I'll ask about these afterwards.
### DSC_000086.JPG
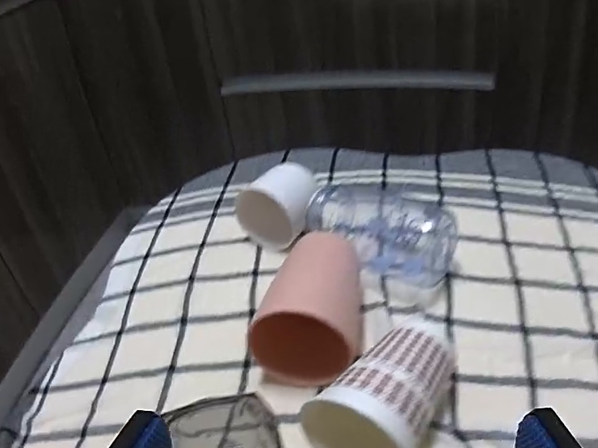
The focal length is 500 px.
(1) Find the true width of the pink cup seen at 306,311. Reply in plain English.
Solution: The real width of the pink cup seen at 306,311 is roughly 7.5 cm.
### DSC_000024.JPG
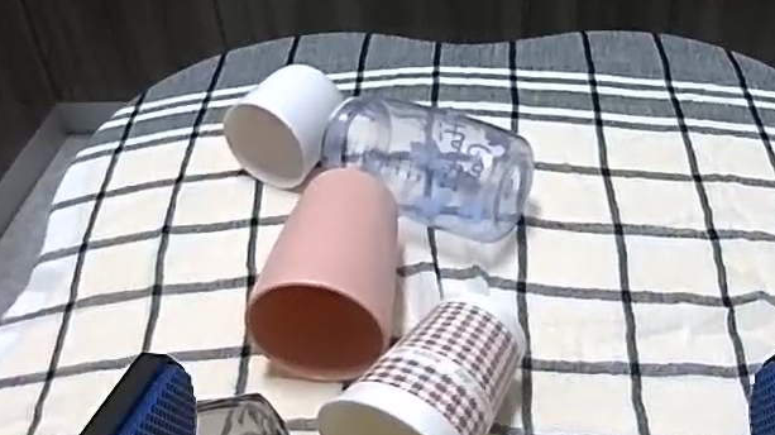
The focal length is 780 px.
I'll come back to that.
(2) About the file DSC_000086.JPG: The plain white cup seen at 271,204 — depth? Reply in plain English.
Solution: Seen from the camera, the plain white cup seen at 271,204 lies at a depth of 44.9 cm.
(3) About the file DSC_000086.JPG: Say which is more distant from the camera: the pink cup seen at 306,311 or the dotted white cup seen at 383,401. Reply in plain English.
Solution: Seen from the camera, of the pink cup seen at 306,311 and the dotted white cup seen at 383,401 the further one is the pink cup.
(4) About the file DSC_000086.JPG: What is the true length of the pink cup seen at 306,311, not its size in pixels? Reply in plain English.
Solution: In the real world, the longest dimension of the pink cup seen at 306,311 is about 11.7 cm.
